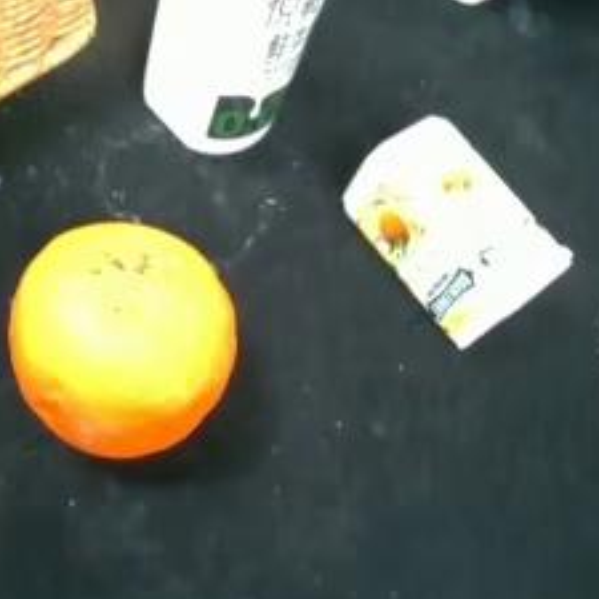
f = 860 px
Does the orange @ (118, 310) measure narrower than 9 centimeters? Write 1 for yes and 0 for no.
1

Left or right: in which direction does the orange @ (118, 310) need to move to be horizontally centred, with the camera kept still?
right

